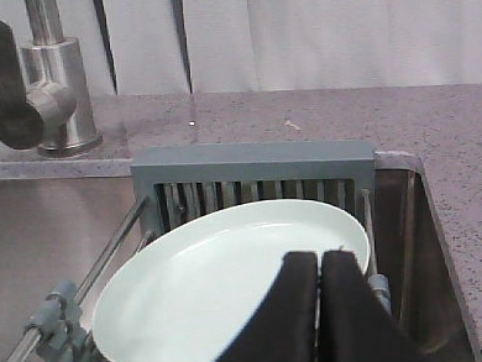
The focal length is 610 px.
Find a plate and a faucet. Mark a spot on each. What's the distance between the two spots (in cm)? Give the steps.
Plate: pixel (174, 307), depth ≈ 41.1 cm
Faucet: pixel (42, 111), depth ≈ 46.3 cm
Offset in the image plane ≈ 17.4 cm
Depth offset = 46.3 - 41.1 = 5.2 cm
Distance = √(offset in the image plane² + depth offset²) = √(17.4² + 5.2²) = 18.2 cm
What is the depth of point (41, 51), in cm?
48.8
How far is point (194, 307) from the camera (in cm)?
40.8
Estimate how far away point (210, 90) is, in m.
0.663
